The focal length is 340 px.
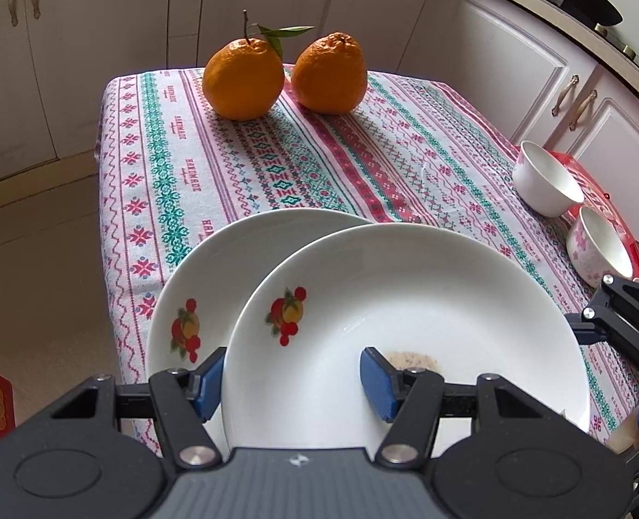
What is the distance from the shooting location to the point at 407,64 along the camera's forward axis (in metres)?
1.114

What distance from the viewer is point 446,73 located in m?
0.985

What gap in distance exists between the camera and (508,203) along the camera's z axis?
1.182 feet

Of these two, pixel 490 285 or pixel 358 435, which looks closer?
pixel 358 435

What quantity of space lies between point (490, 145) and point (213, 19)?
0.761m

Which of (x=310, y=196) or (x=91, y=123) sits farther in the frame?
(x=91, y=123)

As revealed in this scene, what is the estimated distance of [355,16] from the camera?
2.934 ft

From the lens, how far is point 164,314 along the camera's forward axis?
0.472ft

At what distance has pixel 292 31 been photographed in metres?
0.260

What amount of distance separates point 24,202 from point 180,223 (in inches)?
40.13

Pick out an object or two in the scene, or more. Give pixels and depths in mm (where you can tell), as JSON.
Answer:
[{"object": "patterned tablecloth", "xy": [303, 161], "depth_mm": 293}, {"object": "red tray", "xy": [597, 190]}, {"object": "white plate", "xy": [417, 332], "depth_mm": 170}]

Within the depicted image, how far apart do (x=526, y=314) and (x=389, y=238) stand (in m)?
0.089

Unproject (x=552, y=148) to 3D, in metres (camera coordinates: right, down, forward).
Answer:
(0.652, -0.313, 0.757)

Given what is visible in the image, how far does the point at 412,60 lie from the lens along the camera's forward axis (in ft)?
3.567

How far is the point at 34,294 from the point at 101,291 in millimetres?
209

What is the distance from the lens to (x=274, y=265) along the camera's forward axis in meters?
0.190

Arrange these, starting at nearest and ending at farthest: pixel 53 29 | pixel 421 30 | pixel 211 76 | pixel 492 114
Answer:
pixel 211 76 < pixel 53 29 < pixel 492 114 < pixel 421 30

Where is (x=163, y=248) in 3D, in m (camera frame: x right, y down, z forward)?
(-0.101, -0.008, 0.208)
